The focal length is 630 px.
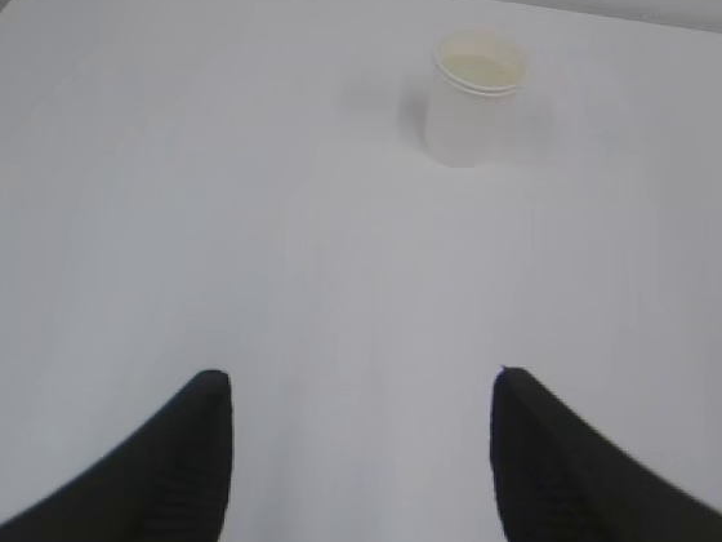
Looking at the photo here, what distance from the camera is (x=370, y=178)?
19.85 inches

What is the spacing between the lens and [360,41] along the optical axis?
0.614m

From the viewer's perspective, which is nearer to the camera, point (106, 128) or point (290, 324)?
point (290, 324)

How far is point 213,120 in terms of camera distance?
0.520 m

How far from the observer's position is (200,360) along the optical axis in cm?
39.3

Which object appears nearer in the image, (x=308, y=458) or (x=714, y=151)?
(x=308, y=458)

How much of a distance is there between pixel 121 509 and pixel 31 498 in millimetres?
307

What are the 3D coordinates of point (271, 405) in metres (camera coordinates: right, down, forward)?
(-0.054, 0.081, 0.382)

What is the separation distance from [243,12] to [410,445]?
453 mm

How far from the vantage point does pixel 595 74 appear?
626mm

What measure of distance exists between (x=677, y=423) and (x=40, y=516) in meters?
0.415

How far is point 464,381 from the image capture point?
40.9cm

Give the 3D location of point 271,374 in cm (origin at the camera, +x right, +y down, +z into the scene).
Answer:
(-5.5, 6.4, 39.4)

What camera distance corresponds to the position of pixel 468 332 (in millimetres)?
430

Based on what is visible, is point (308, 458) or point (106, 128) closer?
point (308, 458)

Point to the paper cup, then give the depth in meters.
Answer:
(476, 98), 0.461 meters

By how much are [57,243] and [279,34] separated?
299 mm

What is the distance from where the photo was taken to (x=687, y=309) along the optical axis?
0.465 meters
